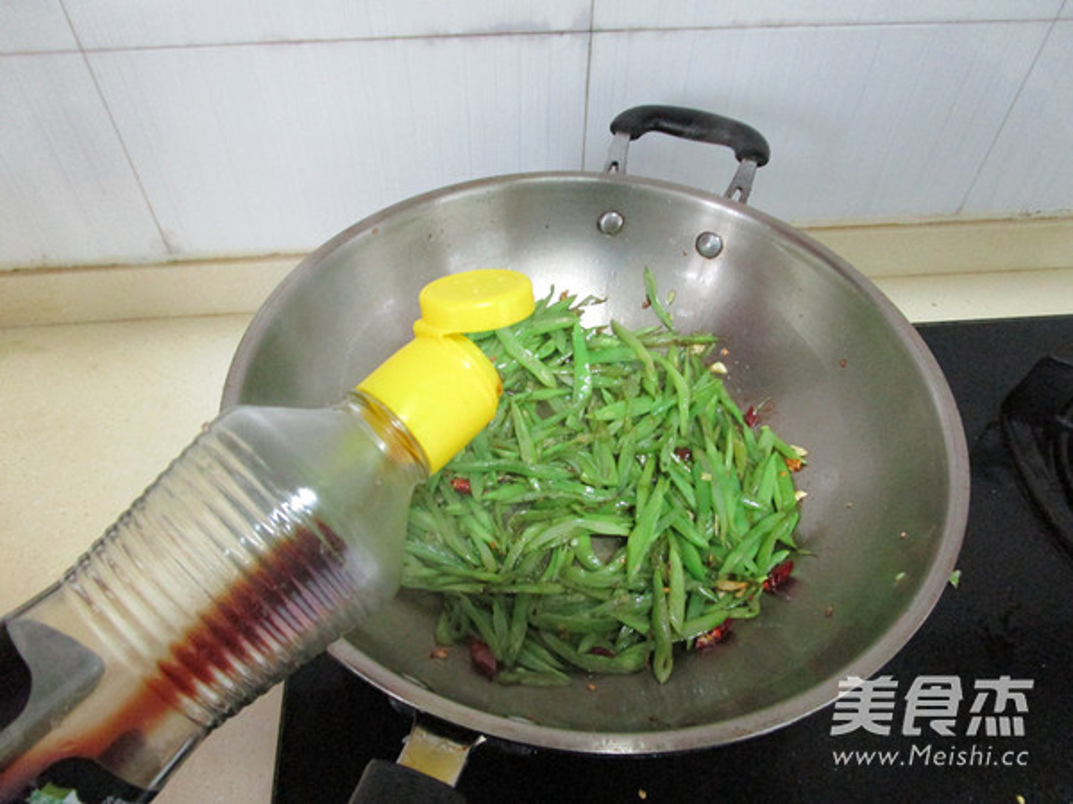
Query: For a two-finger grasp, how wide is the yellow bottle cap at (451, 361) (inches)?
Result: 1.5 in
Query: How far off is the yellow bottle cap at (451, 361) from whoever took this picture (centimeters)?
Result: 32.7 cm
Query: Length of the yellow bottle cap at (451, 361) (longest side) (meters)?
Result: 0.070 m
